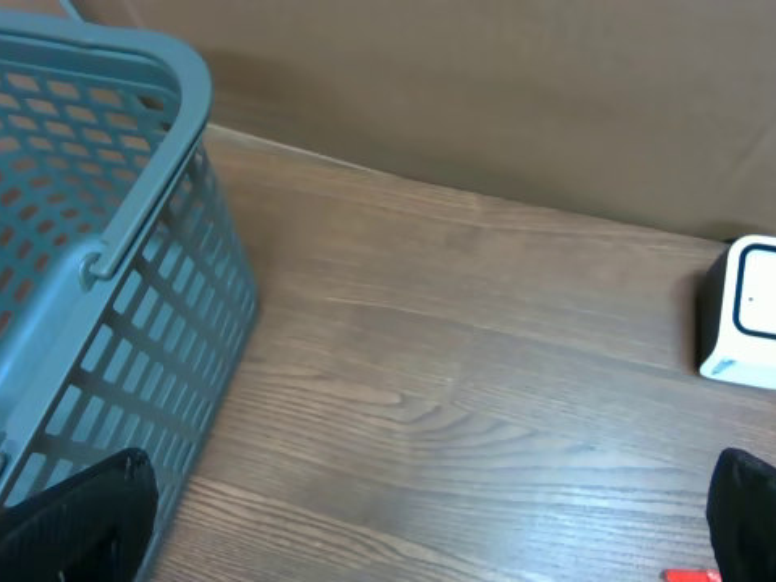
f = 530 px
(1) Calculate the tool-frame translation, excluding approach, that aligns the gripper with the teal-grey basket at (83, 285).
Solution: Left 0.180 meters and down 0.046 meters.
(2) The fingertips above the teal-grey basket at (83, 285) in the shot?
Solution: No.
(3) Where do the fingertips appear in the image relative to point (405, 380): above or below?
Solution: Below.
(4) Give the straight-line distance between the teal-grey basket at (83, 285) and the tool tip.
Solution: About 0.257 meters.
